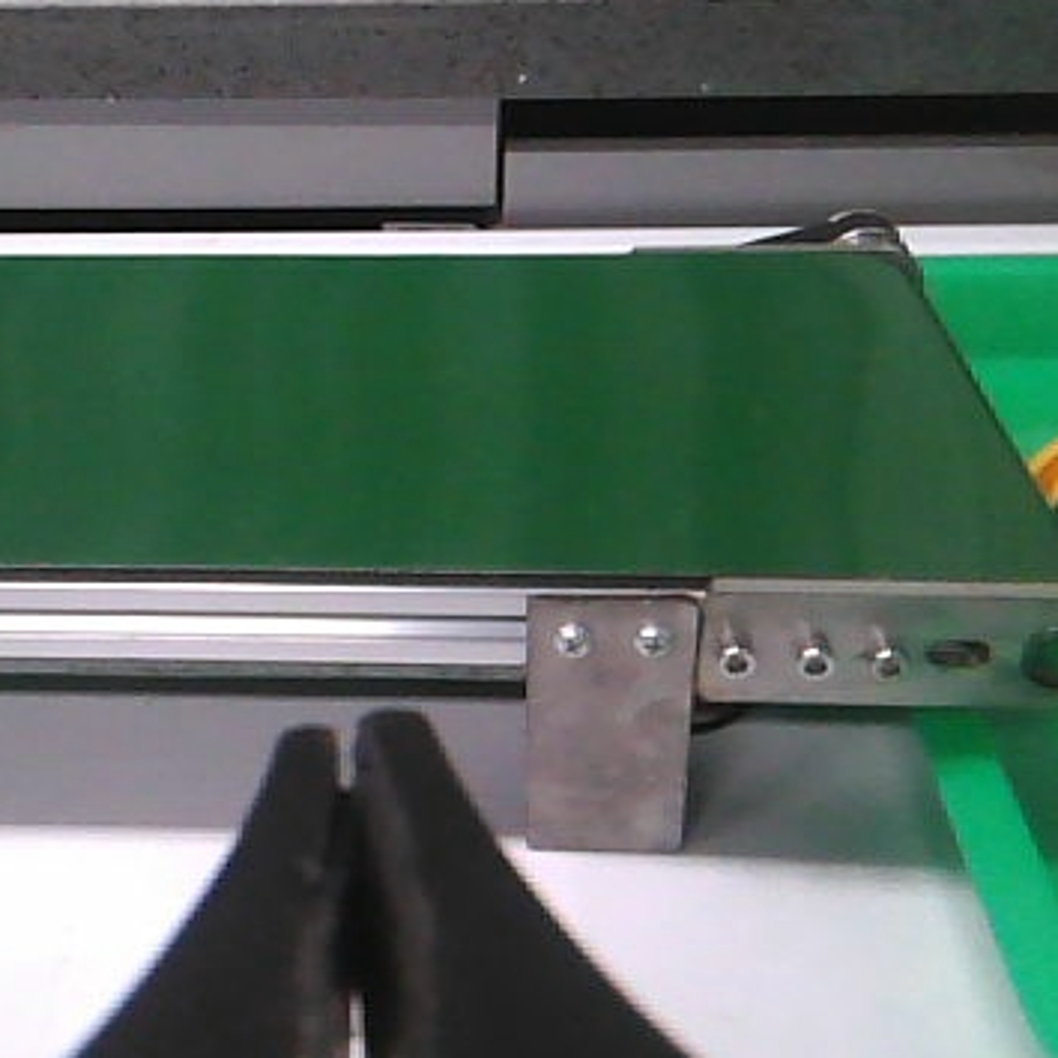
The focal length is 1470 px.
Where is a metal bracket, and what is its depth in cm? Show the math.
Location: (611, 659)
Edge pixels: (530, 723), (688, 723)
Apparent size = 688 − 530 = 158 px
Physical size ≈ 3.2 cm
Distance = focal length × physical size / apparent size = 1470 × 3.2 / 158 = 29.8 cm
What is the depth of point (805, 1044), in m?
0.280
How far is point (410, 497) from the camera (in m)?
0.316
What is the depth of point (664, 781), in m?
0.311
